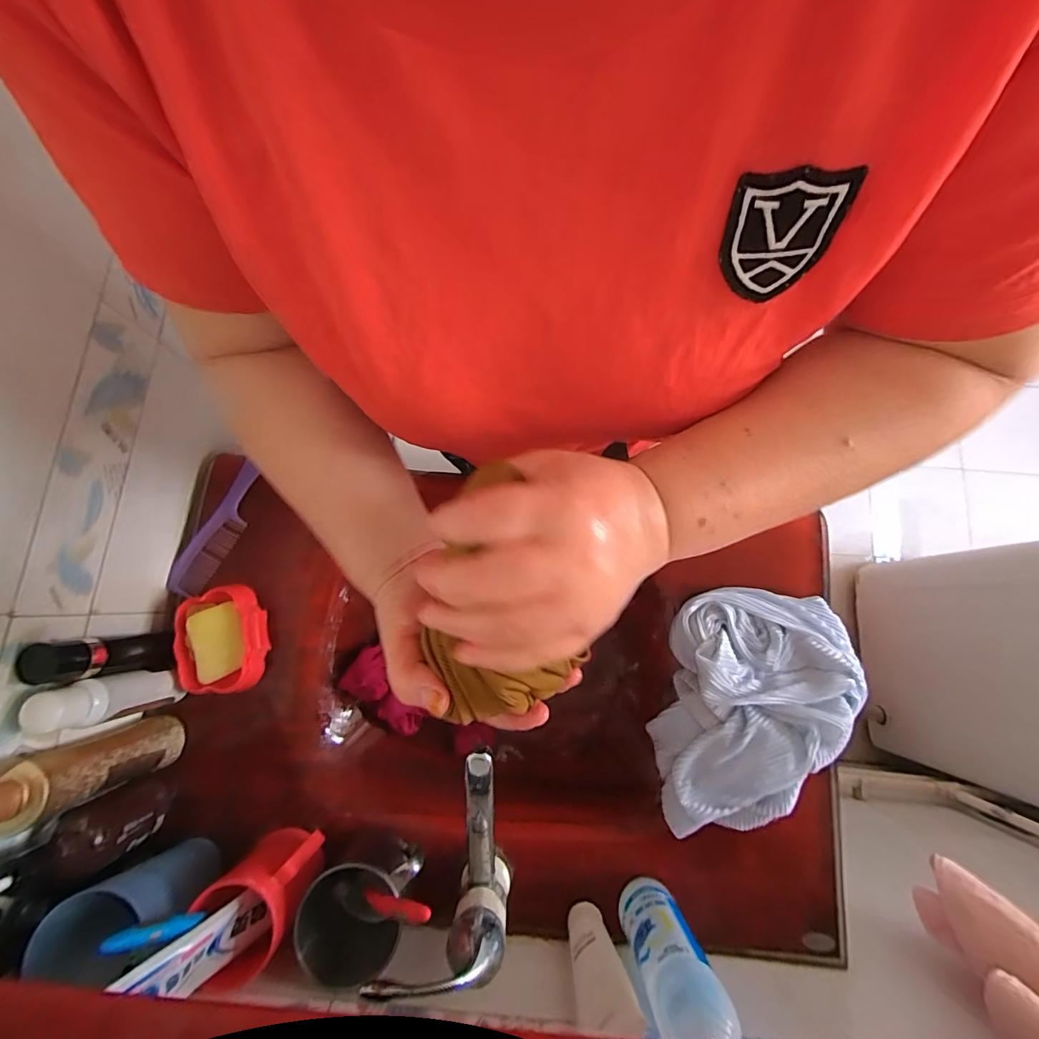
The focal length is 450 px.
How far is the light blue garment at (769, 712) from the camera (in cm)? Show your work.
Edges: (752, 588), (752, 830)
Real size ≈ 27.7 cm
Size in the image = 830 - 588 = 242 px
Distance = focal length * real size / size in the image = 450 * 27.7 / 242 = 51.5 cm
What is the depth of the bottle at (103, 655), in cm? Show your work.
Edges: (13, 667), (172, 652)
Real size ≈ 16.7 cm
Size in the image = sqrt((172 - 13)^2 + (667 - 652)^2) = 160 px
Distance = focal length * real size / size in the image = 450 * 16.7 / 160 = 47.0 cm
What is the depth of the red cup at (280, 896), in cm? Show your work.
Edges: (293, 827), (205, 991)
Real size ≈ 18.0 cm
Size in the image = sqrt((293 - 205)^2 + (991 - 827)^2) = 186 px
Distance = focal length * real size / size in the image = 450 * 18.0 / 186 = 43.5 cm
